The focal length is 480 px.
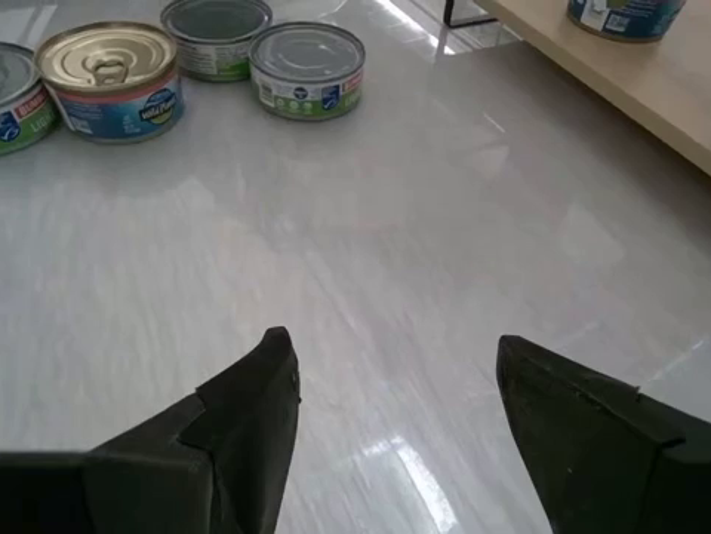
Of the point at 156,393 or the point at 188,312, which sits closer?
the point at 156,393

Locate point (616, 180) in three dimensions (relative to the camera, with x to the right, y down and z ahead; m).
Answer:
(0.183, -0.061, 0.334)

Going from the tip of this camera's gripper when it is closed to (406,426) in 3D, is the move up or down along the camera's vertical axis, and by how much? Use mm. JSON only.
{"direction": "down", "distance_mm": 52}

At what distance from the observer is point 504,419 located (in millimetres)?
219

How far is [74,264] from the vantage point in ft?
0.851

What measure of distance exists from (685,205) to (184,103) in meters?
0.360

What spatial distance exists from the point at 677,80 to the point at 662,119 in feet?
0.188

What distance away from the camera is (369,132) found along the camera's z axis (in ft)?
1.148

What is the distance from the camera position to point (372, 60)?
1.365ft

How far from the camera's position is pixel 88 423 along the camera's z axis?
20.7 cm

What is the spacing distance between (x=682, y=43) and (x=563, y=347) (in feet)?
0.936

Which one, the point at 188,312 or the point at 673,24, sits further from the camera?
the point at 673,24

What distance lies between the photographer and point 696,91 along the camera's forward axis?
0.322m

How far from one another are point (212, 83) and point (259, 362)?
1.121 feet

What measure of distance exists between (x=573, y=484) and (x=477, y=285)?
0.643 feet

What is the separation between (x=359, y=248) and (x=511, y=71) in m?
0.250

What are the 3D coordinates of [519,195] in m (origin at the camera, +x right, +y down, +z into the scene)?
(0.108, -0.048, 0.317)

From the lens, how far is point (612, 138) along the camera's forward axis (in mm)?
364

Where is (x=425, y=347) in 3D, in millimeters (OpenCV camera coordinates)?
(35, 40, 240)

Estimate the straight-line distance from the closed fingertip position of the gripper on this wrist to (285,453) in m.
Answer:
0.035

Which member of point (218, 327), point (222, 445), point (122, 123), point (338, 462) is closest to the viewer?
point (222, 445)

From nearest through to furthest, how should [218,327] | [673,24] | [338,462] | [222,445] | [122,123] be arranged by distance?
[222,445] < [338,462] < [218,327] < [122,123] < [673,24]

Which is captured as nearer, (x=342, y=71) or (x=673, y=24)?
(x=342, y=71)

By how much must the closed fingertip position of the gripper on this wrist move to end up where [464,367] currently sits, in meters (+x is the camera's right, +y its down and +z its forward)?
(0.041, 0.029, 0.126)

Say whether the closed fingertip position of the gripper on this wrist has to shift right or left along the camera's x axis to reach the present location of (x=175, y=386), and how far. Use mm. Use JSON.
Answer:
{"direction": "left", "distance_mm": 94}

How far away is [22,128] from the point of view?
0.305 m

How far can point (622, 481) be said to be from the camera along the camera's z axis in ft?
0.208
